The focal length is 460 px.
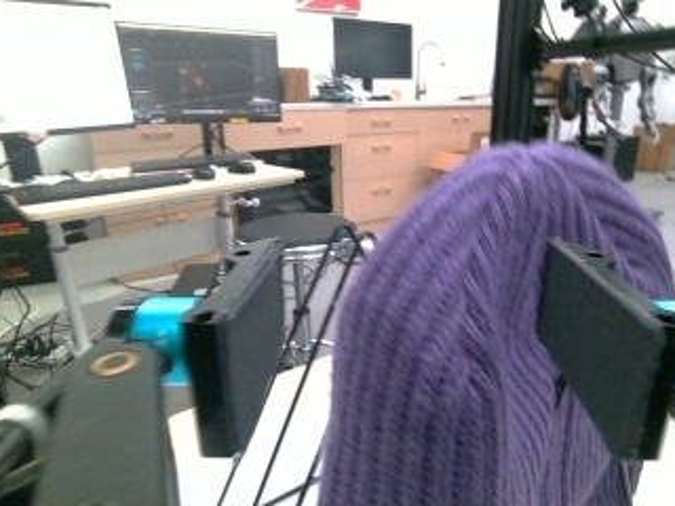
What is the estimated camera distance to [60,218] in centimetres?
115.1

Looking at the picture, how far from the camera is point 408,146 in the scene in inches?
116.09

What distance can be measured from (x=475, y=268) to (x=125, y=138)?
2.409 m

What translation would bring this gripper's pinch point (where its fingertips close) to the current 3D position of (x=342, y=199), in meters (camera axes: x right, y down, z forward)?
(0.020, -0.336, 2.700)

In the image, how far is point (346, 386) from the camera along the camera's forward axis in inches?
4.35

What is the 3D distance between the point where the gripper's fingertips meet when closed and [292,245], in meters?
0.957

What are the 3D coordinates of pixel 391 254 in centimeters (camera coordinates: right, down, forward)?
(1.3, 0.0, 11.0)

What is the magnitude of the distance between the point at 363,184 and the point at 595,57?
1.951 metres

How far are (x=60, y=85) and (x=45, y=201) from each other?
390mm

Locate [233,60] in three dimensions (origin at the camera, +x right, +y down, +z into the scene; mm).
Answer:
(-375, -700, 1685)

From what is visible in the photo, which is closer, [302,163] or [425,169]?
[302,163]

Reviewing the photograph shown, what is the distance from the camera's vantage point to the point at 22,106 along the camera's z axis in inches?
52.63

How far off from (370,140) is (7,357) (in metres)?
2.049

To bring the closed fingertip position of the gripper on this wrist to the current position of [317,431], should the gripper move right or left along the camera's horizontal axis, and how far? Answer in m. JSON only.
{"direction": "left", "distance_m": 0.033}

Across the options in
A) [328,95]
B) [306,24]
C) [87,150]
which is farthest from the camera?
[306,24]

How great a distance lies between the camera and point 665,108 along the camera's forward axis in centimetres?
455.9

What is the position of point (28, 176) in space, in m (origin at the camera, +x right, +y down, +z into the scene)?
(-0.940, -0.235, 1.460)

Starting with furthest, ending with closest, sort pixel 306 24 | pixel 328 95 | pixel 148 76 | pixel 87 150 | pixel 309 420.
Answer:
1. pixel 306 24
2. pixel 328 95
3. pixel 87 150
4. pixel 148 76
5. pixel 309 420

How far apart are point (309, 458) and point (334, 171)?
254.4 cm

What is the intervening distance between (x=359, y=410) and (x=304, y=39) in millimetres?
3328

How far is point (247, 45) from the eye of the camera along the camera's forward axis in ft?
5.547

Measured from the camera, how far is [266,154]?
102.01 inches

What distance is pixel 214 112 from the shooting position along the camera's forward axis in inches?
67.11

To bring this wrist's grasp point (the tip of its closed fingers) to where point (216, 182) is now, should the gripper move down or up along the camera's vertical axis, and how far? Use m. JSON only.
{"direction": "up", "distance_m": 0.223}

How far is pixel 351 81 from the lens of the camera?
3065 millimetres

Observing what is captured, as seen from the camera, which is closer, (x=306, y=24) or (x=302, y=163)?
(x=302, y=163)
